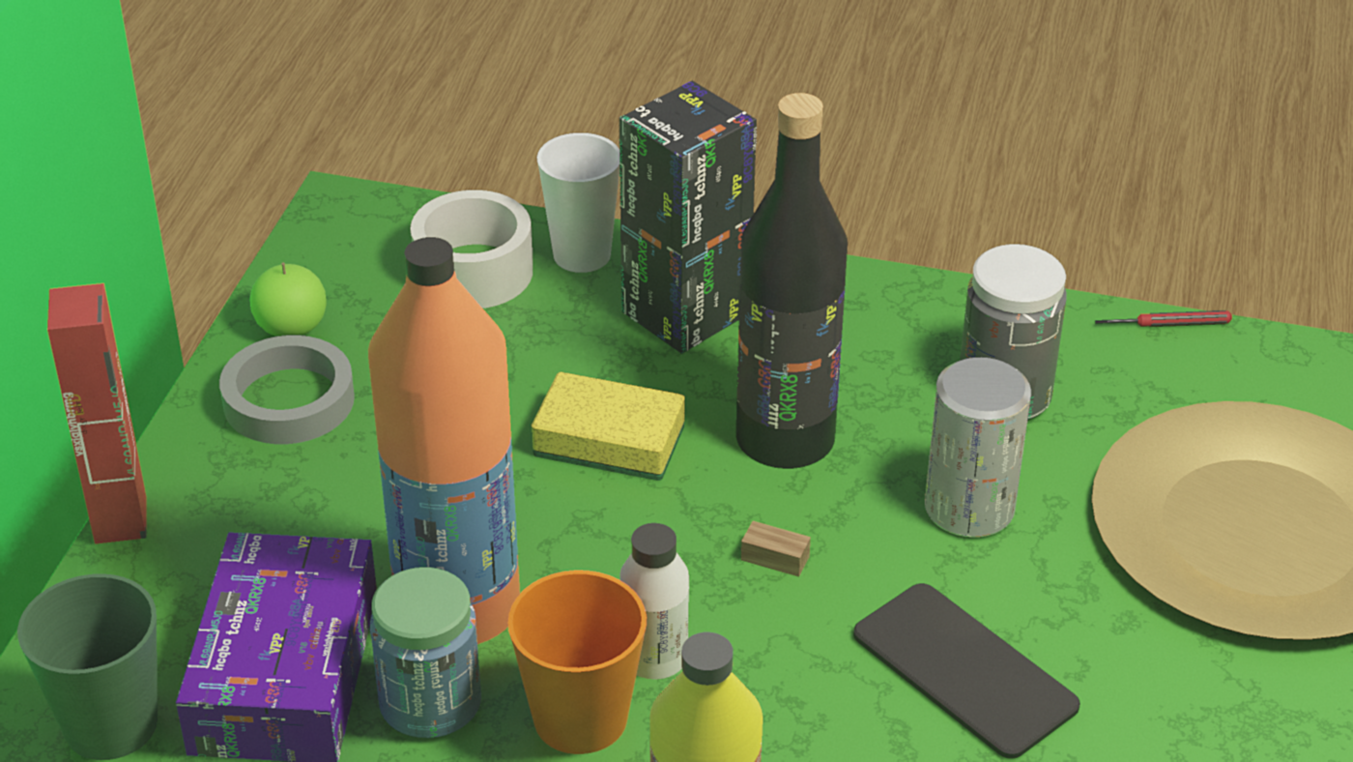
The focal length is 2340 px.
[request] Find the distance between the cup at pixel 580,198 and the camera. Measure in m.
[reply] 1.88 m
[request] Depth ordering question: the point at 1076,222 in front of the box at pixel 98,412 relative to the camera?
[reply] Nope
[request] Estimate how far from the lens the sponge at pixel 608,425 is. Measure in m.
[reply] 1.74 m
